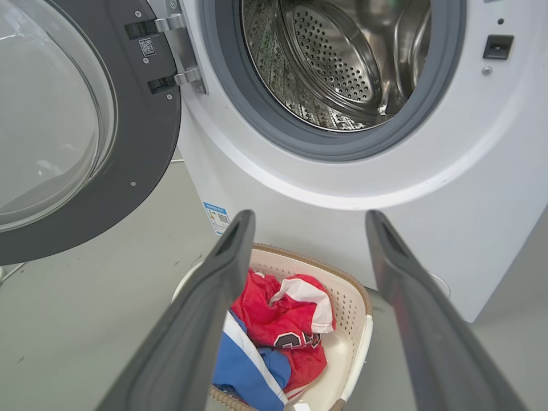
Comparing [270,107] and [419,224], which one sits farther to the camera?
[270,107]

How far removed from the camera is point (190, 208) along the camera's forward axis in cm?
93.6

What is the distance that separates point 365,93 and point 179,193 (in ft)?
2.239

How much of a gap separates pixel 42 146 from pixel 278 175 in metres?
0.332

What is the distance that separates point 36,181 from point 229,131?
28.2cm

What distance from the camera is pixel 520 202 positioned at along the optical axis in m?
0.302

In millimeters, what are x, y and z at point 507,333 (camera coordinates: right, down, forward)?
(438, 243, 480)

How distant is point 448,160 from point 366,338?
0.257 m

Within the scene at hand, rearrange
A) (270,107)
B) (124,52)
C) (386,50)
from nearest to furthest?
(124,52) → (270,107) → (386,50)

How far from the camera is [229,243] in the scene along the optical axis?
0.315 feet

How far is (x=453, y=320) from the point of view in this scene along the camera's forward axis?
0.213ft

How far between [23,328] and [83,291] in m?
0.138

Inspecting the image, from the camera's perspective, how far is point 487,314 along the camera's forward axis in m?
0.514

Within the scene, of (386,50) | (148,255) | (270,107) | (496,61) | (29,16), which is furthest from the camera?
(148,255)

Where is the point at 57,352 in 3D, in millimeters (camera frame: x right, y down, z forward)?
(-453, 308, 624)

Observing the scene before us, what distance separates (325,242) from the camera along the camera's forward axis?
21.17 inches

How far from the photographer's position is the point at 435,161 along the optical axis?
0.344m

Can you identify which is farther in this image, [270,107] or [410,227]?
[270,107]

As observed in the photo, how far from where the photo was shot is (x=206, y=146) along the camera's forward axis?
54.2cm

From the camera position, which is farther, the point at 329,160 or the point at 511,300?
the point at 511,300

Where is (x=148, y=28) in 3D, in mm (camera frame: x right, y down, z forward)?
(-170, -241, 395)

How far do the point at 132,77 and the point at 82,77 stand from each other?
0.192 feet

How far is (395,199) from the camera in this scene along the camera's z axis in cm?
39.9
